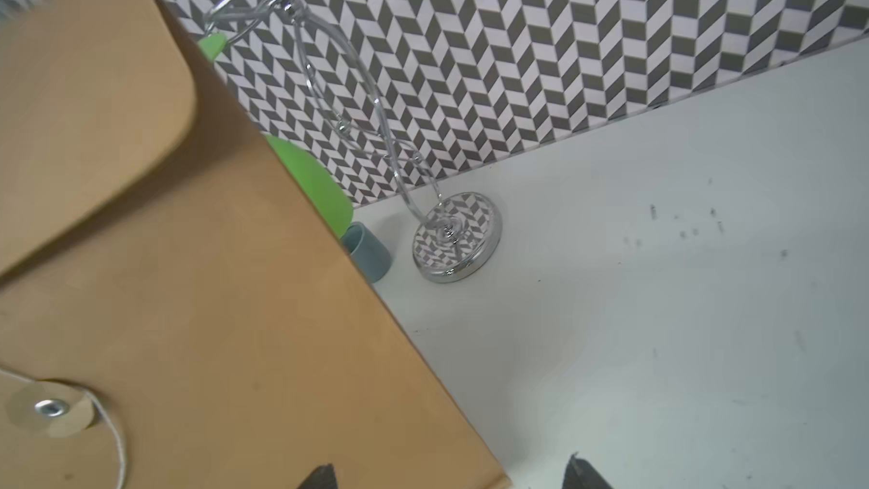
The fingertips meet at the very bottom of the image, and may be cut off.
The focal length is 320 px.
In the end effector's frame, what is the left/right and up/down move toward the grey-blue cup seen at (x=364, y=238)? Left 9.8cm; down 7.2cm
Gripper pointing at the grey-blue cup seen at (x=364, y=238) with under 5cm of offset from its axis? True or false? False
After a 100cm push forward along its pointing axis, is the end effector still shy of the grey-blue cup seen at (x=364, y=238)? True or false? False
